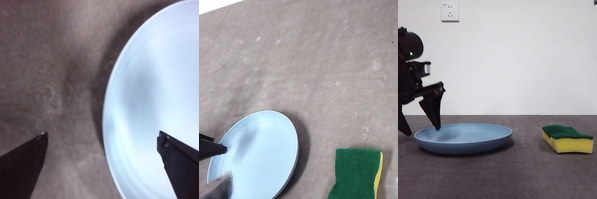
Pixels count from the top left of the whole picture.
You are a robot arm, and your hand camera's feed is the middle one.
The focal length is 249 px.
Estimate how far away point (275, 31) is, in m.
0.651
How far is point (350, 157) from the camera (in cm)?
35.9
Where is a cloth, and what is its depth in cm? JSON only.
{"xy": [355, 185], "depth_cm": 33.8}
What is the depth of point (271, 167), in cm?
45.2
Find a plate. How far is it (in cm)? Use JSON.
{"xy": [259, 158], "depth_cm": 47.6}
